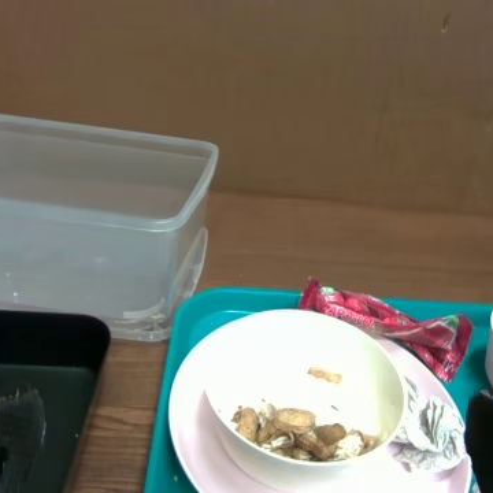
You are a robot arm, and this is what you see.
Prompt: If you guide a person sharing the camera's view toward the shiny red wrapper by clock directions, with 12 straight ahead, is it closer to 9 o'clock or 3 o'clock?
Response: 3 o'clock

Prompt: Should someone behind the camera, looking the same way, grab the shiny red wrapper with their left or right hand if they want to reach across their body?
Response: left

